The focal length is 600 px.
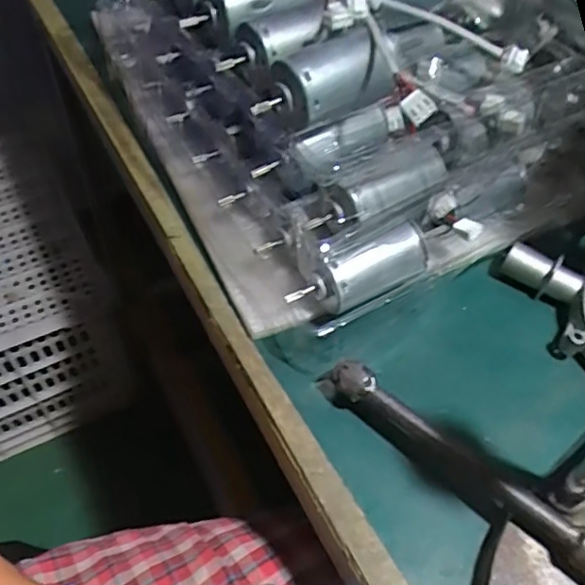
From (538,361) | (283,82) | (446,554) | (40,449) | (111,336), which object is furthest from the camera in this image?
(40,449)

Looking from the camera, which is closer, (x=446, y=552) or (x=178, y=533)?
(x=446, y=552)

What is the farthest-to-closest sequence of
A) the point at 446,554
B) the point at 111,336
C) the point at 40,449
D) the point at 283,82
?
the point at 40,449 → the point at 111,336 → the point at 283,82 → the point at 446,554

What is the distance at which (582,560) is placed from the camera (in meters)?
0.276

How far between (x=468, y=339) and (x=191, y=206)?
21.8cm

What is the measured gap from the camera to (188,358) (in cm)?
101.0

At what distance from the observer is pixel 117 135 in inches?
18.56

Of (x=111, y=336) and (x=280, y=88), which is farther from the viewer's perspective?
(x=111, y=336)

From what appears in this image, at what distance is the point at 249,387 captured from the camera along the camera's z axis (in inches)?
14.09

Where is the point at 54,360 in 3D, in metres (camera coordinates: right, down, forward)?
(-0.355, 0.102, 0.889)

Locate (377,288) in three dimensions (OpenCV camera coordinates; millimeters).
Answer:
(52, -3, 366)

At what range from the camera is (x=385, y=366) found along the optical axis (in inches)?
14.56

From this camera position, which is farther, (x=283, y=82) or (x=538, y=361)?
(x=538, y=361)

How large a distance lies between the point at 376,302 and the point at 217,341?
0.341ft

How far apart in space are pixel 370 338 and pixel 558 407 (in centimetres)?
11.8

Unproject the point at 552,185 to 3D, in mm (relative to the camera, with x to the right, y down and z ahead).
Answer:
(201, -83, 462)

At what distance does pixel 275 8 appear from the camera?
1.247ft

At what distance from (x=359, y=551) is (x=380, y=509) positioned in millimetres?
24

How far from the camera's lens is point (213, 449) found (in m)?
1.164

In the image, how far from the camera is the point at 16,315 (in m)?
0.829

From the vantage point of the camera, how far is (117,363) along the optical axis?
971 millimetres

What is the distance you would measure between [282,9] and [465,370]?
256 mm

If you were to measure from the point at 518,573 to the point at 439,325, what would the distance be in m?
0.154
